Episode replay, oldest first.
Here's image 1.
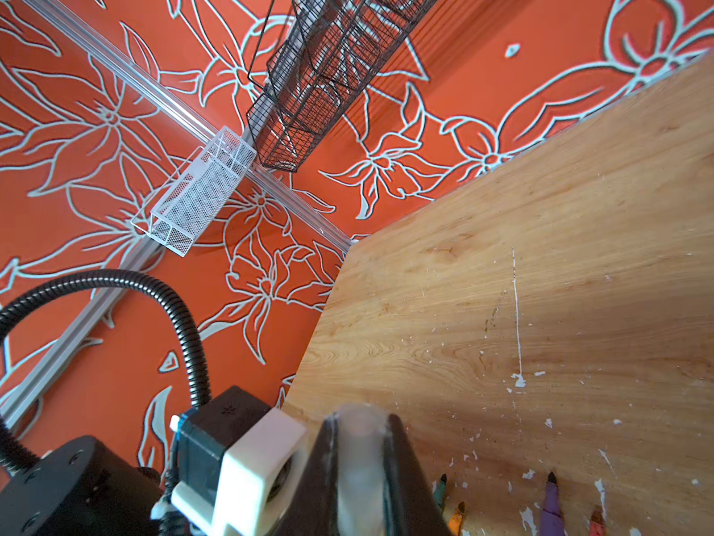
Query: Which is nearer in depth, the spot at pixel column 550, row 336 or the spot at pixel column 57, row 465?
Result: the spot at pixel column 57, row 465
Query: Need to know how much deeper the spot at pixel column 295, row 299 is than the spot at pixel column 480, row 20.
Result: 0.433 m
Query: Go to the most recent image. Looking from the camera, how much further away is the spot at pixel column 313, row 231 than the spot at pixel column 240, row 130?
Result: 0.176 m
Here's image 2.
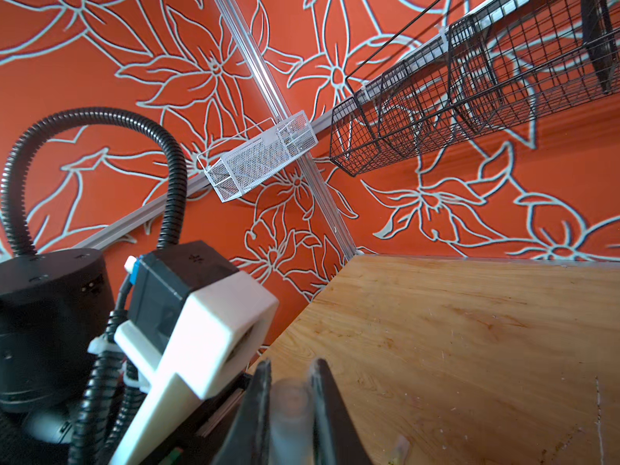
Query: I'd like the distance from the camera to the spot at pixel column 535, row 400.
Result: 0.329 m
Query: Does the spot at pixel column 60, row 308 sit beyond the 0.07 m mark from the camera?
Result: yes
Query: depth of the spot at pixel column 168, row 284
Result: 0.085 m
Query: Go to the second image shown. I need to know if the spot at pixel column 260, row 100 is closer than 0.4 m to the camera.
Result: no
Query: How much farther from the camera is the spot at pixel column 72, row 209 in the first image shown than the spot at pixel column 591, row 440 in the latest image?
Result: 0.328 m
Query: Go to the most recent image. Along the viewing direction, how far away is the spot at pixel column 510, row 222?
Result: 0.519 m
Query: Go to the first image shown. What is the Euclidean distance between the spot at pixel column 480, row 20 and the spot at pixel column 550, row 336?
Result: 0.406 m
